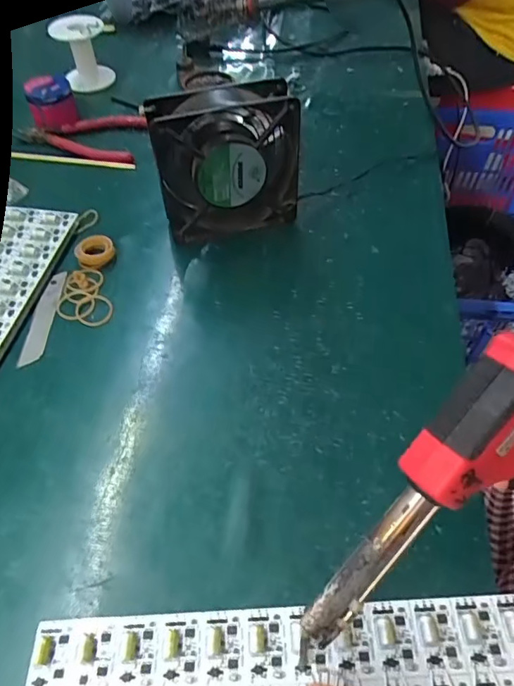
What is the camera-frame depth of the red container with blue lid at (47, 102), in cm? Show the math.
Opposite edges: (40, 75), (58, 130)
True span parallel to the image plane ≈ 6.7 cm
Span in the image = √((58 − 40)² + (130 − 75)²) = 58 px
Focal length ≈ 500 px
Depth = focal length × true span / span in the image = 500 × 6.7 / 58 = 57.8 cm
